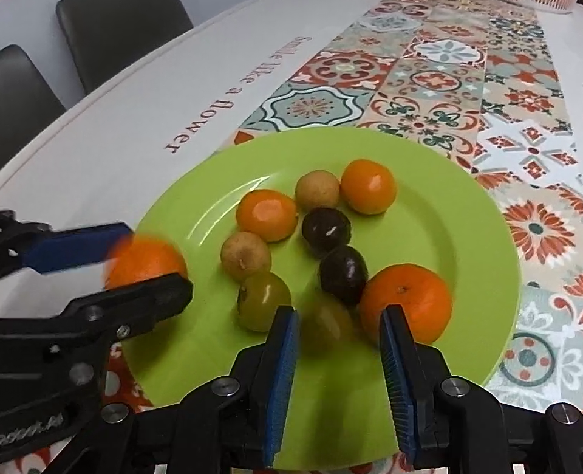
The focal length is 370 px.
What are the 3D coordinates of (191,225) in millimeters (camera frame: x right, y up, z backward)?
(-63, 6, -229)

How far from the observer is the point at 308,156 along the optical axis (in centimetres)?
25.3

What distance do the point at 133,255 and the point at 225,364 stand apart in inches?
2.63

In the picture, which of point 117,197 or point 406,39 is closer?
point 117,197

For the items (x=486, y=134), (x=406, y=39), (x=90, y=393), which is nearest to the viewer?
(x=90, y=393)

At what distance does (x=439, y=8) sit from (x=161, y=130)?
19.85 inches

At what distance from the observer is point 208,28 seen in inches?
22.41

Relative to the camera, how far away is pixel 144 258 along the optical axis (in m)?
0.158

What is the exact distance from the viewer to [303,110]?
327mm

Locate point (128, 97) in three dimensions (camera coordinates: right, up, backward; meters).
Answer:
(-0.212, 0.171, -0.421)

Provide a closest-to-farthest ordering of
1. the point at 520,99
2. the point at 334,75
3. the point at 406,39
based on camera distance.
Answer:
1. the point at 520,99
2. the point at 334,75
3. the point at 406,39

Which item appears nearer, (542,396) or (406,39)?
(542,396)

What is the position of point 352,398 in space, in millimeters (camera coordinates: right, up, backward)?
(24, -69, -148)

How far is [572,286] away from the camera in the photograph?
0.171 meters

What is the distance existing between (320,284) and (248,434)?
11.4 cm

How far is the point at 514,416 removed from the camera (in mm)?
63

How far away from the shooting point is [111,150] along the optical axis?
33.9cm

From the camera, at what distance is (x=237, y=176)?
25.0 cm

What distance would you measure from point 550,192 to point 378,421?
20.1cm

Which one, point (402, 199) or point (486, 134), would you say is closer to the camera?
point (402, 199)

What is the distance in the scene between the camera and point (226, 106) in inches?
13.95

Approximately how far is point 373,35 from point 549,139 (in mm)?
287

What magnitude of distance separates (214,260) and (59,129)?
34.9cm
